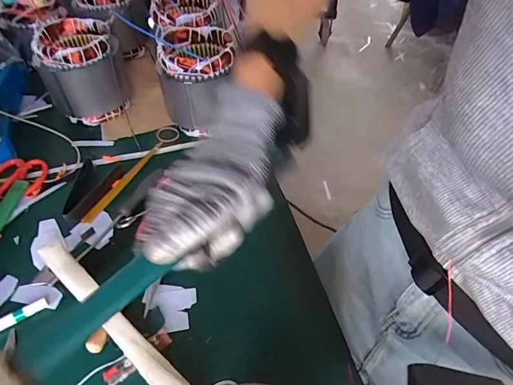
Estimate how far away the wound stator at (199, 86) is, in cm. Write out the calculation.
Edge pixels: (192, 27), (192, 132)
Actual span ≈ 20.3 cm
Span in the image = 132 − 27 = 105 px
Focal length ≈ 380 px
Depth = focal length × actual span / span in the image = 380 × 20.3 / 105 = 73.5 cm
